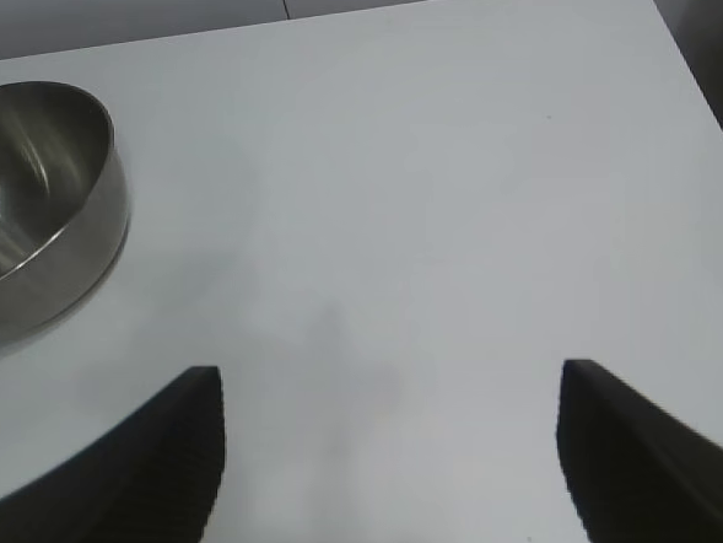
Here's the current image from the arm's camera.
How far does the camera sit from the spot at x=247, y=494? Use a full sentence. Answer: The camera's distance to the spot at x=247, y=494 comes out to 0.33 m.
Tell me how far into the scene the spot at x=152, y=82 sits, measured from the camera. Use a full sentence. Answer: The depth of the spot at x=152, y=82 is 0.57 m.
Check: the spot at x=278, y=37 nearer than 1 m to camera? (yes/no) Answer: Yes
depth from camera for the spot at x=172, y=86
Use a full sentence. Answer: Relative to the camera, the spot at x=172, y=86 sits at a depth of 0.56 m.
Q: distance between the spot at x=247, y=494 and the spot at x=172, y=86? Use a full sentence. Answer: The real-world distance between the spot at x=247, y=494 and the spot at x=172, y=86 is approximately 0.38 m.
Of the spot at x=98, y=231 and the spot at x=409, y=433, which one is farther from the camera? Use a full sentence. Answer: Of the spot at x=409, y=433 and the spot at x=98, y=231, the one with the larger depth is the spot at x=98, y=231.
